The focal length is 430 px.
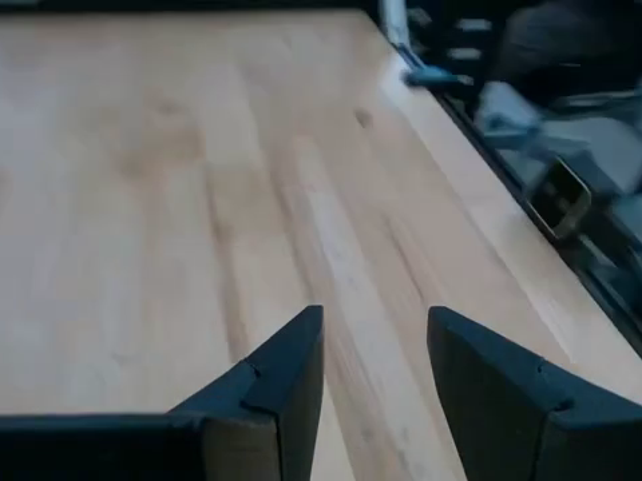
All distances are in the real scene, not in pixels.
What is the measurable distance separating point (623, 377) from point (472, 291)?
0.306 ft

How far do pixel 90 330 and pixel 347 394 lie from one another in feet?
0.479

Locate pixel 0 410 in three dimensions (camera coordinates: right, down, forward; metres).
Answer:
(-0.155, 0.083, 0.212)

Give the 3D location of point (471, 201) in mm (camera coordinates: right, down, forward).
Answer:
(116, -30, 330)

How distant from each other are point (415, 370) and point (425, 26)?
0.547 metres

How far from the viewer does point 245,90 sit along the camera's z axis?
427mm

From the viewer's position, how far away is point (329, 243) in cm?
29.4

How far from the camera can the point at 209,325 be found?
0.248 m

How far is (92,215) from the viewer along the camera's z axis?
304 mm

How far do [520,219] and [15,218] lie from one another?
0.358 m

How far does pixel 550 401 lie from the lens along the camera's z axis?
5.9 centimetres

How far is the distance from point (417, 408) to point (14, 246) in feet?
0.877

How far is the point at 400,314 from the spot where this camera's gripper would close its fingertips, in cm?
15.4

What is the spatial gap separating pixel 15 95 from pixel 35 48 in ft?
0.310

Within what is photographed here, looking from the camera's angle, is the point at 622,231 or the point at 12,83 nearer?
the point at 622,231

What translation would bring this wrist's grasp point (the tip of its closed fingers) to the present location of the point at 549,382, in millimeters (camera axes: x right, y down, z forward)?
(21, 2, -44)

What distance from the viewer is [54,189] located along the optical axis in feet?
1.055

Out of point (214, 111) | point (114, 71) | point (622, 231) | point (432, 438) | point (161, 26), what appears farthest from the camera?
point (161, 26)

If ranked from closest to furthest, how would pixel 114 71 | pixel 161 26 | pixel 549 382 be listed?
pixel 549 382, pixel 114 71, pixel 161 26

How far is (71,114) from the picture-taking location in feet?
1.268

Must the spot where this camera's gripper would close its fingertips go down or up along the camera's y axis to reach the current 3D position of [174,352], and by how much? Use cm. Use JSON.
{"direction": "down", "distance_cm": 4.0}

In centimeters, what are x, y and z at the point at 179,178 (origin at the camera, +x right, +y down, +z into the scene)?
(-10.7, -4.7, 33.4)

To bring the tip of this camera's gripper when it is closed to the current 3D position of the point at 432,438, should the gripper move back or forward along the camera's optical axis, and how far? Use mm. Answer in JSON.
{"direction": "forward", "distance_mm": 99}

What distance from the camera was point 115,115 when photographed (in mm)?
388

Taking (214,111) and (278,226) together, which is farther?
(214,111)

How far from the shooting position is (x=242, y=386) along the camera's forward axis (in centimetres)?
6.6

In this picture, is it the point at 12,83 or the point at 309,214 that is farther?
the point at 12,83
